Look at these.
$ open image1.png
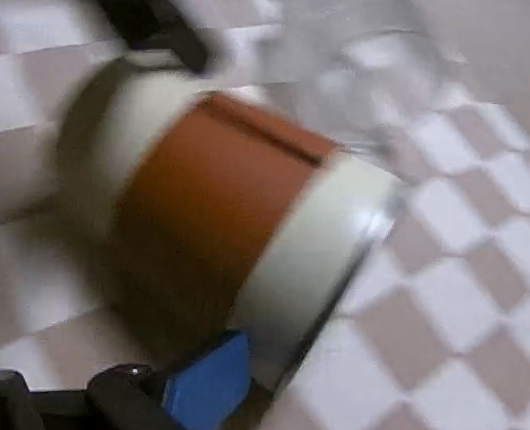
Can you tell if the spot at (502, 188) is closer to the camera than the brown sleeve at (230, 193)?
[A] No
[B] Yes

[A] No

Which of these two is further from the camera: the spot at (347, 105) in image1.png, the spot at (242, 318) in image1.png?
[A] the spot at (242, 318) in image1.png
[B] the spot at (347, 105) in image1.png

[B] the spot at (347, 105) in image1.png

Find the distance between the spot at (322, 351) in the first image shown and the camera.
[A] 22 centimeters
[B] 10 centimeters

[A] 22 centimeters

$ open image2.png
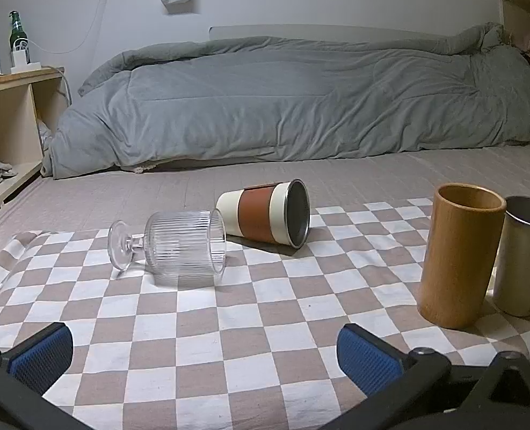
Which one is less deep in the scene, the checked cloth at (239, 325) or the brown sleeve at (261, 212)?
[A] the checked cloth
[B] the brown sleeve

[A] the checked cloth

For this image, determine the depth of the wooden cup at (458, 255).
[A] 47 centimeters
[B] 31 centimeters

[B] 31 centimeters

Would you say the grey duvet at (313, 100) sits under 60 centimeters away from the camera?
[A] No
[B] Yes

[A] No

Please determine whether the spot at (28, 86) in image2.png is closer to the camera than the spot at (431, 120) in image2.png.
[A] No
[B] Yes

[B] Yes

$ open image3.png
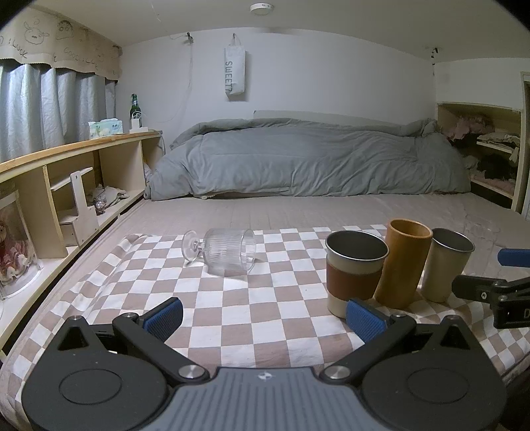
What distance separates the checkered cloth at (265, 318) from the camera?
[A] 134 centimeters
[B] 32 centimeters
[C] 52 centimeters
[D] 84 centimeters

[B] 32 centimeters

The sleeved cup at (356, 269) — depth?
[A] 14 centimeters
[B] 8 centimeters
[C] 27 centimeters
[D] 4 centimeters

[C] 27 centimeters

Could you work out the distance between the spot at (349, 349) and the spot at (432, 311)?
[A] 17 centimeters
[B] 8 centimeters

[A] 17 centimeters

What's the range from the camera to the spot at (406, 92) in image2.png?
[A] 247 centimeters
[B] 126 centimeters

[B] 126 centimeters

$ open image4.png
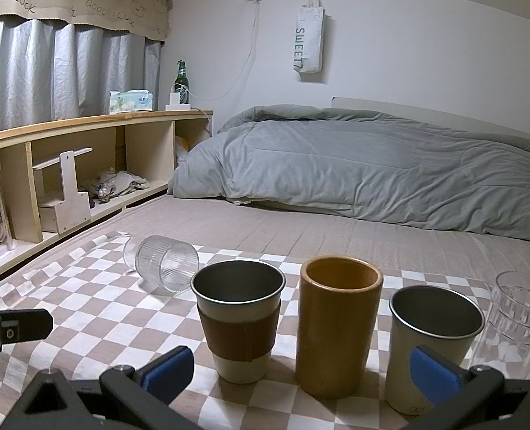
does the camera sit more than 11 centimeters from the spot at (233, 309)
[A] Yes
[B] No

[A] Yes

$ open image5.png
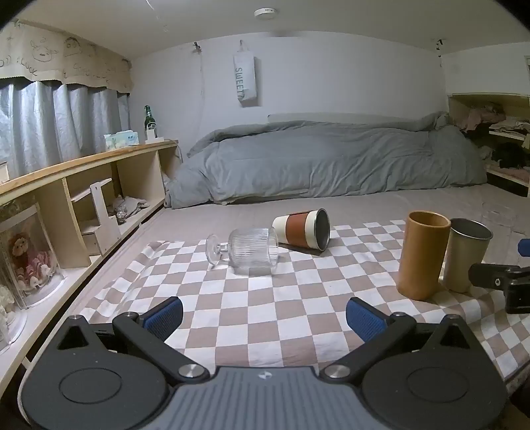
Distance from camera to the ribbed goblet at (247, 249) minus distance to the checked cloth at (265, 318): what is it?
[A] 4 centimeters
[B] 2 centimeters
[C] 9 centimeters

[C] 9 centimeters

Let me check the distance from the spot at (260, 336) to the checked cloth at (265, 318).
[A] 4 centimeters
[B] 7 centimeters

[A] 4 centimeters

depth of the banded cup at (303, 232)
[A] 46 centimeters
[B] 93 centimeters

[A] 46 centimeters

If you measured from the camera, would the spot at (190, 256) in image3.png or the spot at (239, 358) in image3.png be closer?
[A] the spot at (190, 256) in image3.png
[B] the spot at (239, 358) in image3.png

[B] the spot at (239, 358) in image3.png

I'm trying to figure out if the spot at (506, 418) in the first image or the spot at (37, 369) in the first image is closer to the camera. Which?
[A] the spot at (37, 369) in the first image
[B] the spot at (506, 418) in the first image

[A] the spot at (37, 369) in the first image

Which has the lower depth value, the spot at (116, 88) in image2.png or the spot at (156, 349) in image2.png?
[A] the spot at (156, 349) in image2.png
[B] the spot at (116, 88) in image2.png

[A] the spot at (156, 349) in image2.png

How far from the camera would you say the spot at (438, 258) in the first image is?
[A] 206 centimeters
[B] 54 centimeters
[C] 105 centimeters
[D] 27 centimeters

[D] 27 centimeters

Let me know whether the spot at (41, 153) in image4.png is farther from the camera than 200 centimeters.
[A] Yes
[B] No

[B] No

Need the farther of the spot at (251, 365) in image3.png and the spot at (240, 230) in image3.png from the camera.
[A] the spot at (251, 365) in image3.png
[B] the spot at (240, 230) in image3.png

[B] the spot at (240, 230) in image3.png

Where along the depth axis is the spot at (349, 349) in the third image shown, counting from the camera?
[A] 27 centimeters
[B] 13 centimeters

[A] 27 centimeters

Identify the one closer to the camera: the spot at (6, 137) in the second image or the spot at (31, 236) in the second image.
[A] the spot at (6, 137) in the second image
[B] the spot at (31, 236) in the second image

[B] the spot at (31, 236) in the second image

